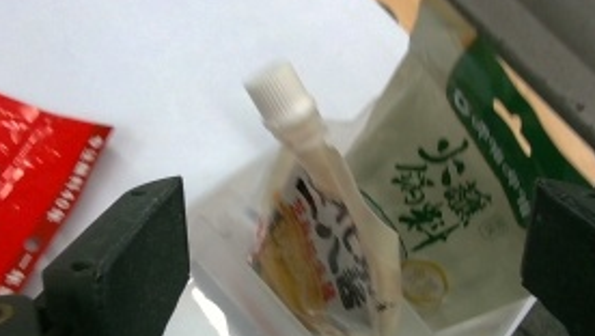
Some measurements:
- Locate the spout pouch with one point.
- (328, 248)
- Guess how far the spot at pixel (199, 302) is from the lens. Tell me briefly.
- The camera is 269 mm from the spot at pixel (199, 302).
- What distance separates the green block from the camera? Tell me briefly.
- I can't see the green block here.
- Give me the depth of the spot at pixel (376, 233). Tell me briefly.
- 159 mm or so.
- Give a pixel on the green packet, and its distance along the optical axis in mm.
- (451, 184), 227 mm
